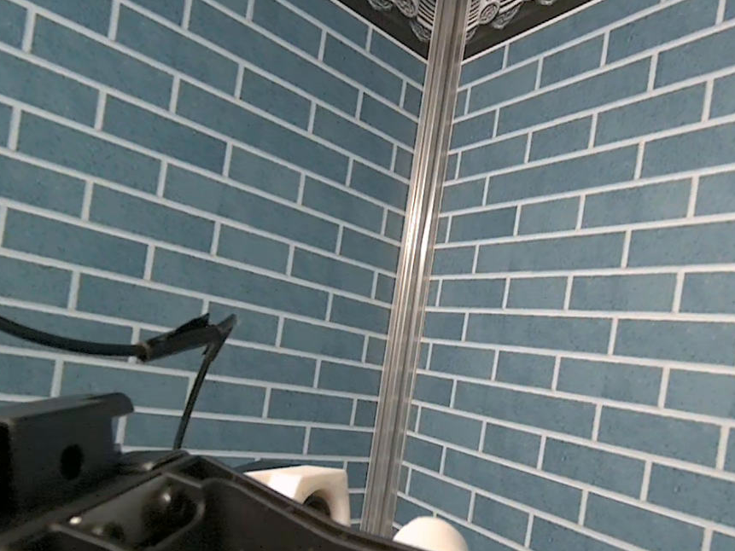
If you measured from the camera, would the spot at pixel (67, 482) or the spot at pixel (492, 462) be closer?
The spot at pixel (67, 482) is nearer.

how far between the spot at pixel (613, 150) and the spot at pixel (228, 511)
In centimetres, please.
Roughly 58.6 cm.

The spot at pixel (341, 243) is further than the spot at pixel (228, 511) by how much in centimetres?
64.8 cm more distance.

